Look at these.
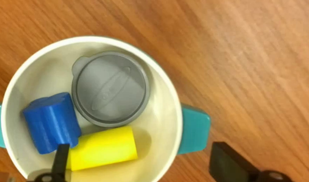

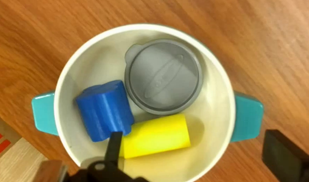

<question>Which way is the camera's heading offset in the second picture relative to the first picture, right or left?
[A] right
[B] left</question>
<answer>B</answer>
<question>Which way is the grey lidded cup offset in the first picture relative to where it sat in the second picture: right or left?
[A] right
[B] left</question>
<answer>B</answer>
